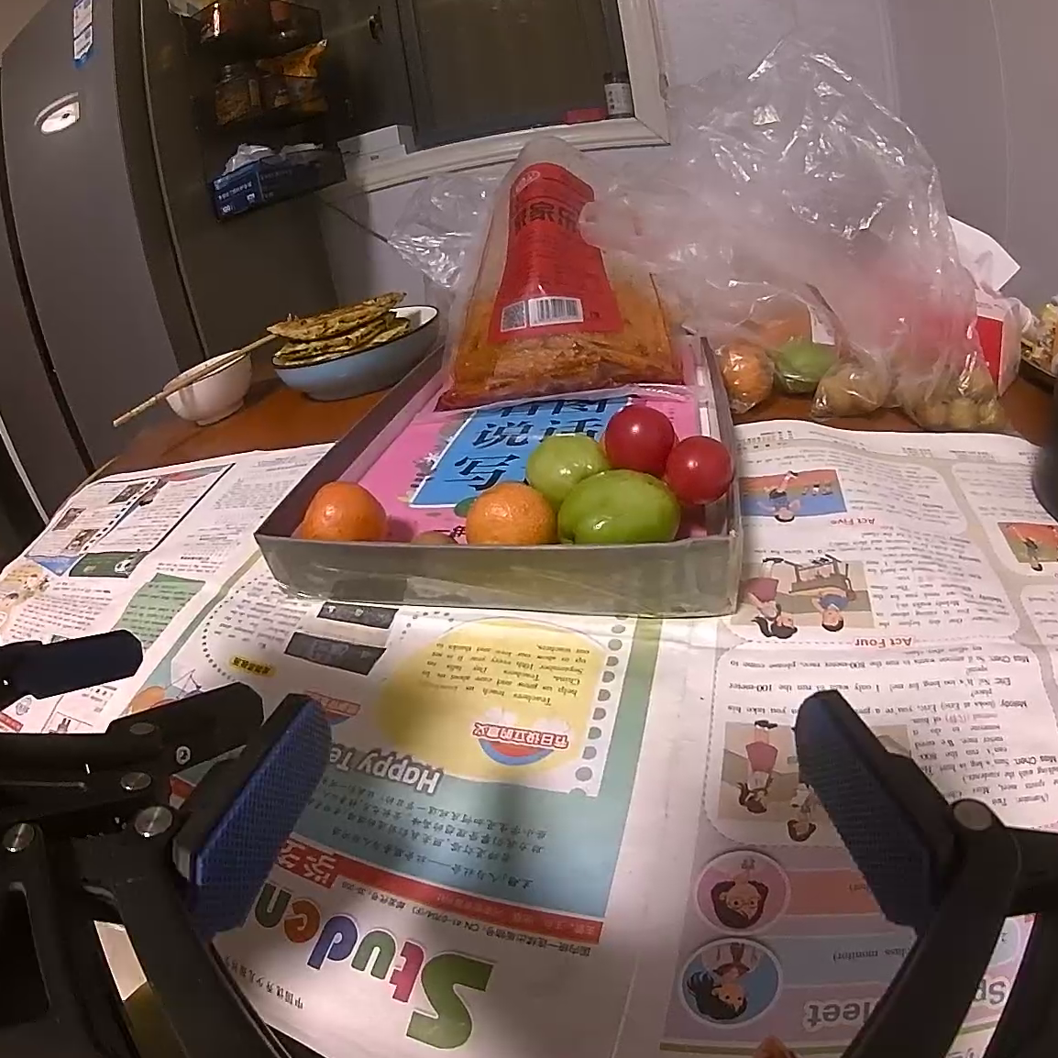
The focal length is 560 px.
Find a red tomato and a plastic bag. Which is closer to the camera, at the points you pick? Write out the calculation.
Red tomato: at (701, 467), depth ≈ 22.5 cm
Plastic bag: at (793, 185), depth ≈ 29.3 cm
Compare the depths: 22.5 < 29.3
Closer to the camera: red tomato
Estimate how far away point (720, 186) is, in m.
0.323
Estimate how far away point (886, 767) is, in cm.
7.5
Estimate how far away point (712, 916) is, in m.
0.130
